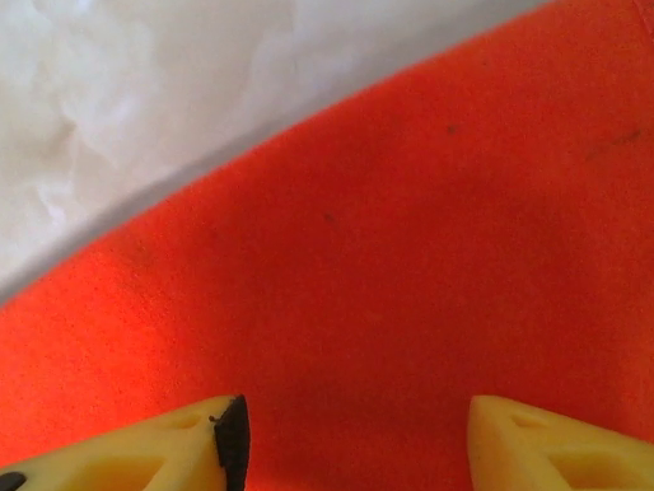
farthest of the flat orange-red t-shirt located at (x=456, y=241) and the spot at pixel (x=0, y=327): spot at pixel (x=0, y=327)
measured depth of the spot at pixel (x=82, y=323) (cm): 11
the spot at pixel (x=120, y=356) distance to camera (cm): 11
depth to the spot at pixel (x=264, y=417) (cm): 10
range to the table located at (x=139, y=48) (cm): 11
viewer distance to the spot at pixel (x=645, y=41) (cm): 9
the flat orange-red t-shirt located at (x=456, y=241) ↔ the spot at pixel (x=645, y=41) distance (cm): 5
